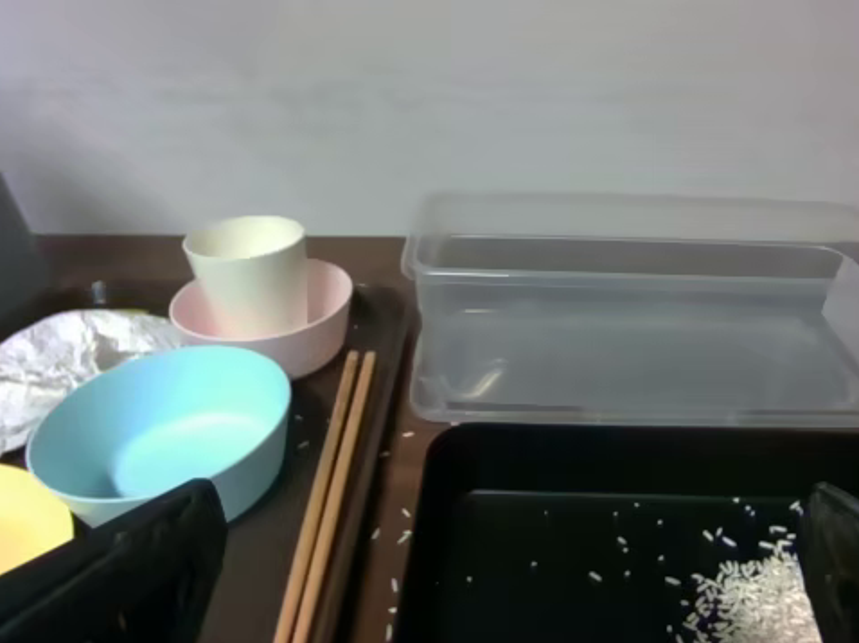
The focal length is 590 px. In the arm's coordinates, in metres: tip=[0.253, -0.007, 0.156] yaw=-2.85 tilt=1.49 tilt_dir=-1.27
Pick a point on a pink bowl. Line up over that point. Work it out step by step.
Pink bowl: pixel (302, 349)
Going straight down, the gripper lands: below the picture
Offset right in the picture ≈ -0.135 m
Offset up in the picture ≈ 0.256 m
Picture right, in the arm's axes = (cos(yaw), sin(yaw)) = (cos(-2.85), sin(-2.85)) = (-0.958, -0.287)
Picture up, in the arm's axes = (-sin(yaw), cos(yaw)) = (0.287, -0.958)
Move = offset right × picture right + offset up × picture up = -0.135 × (-0.958, -0.287) + 0.256 × (0.287, -0.958) = (0.203, -0.207) m
Goal = tip + move = (0.253, -0.007) + (0.203, -0.207) = (0.456, -0.214) m
Length of the move = √(0.203² + (-0.207)²) = 0.290 m
Already lined up (within 0.02 m)? 0.290 ≥ 0.02, so no
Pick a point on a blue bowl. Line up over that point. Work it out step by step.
Blue bowl: pixel (171, 421)
Going straight down, the gripper lands: below the picture
Offset right in the picture ≈ -0.200 m
Offset up in the picture ≈ 0.201 m
Picture right, in the arm's axes = (cos(yaw), sin(yaw)) = (cos(-2.85), sin(-2.85)) = (-0.958, -0.287)
Picture up, in the arm's axes = (-sin(yaw), cos(yaw)) = (0.287, -0.958)
Move = offset right × picture right + offset up × picture up = -0.200 × (-0.958, -0.287) + 0.201 × (0.287, -0.958) = (0.249, -0.135) m
Goal = tip + move = (0.253, -0.007) + (0.249, -0.135) = (0.502, -0.142) m
Length of the move = √(0.249² + (-0.135)²) = 0.283 m
Already lined up (within 0.02 m)? 0.283 ≥ 0.02, so no
